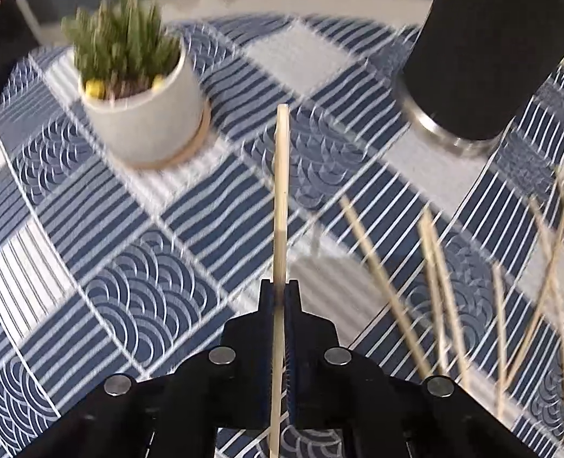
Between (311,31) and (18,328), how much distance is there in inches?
14.13

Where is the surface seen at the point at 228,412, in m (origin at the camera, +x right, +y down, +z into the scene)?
(-0.012, 0.044, 0.070)

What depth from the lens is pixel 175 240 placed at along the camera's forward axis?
0.683ft

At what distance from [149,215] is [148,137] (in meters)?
0.05

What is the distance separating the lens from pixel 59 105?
0.792 ft

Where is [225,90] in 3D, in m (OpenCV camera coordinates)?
(-0.046, -0.112, 0.251)

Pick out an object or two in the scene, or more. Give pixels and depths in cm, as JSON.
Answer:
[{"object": "round table", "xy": [23, 202], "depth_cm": 20.9}, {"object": "black cylindrical holder", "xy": [488, 40], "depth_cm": 15.4}, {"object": "potted plant", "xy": [139, 94], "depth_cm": 16.4}]

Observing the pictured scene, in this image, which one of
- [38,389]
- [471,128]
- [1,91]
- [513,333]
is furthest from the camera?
[1,91]

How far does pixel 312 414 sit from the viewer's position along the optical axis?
6.9 centimetres

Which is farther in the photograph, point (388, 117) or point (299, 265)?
point (388, 117)

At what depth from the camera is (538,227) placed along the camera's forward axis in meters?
0.23

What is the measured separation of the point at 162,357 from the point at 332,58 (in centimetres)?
27.5

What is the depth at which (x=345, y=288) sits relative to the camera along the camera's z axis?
0.674 feet

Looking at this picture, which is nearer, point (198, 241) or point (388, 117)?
point (198, 241)

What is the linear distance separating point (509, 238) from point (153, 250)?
0.878ft

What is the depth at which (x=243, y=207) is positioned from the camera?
0.717 feet

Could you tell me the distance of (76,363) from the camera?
6.89 inches

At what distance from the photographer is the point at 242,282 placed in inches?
7.97
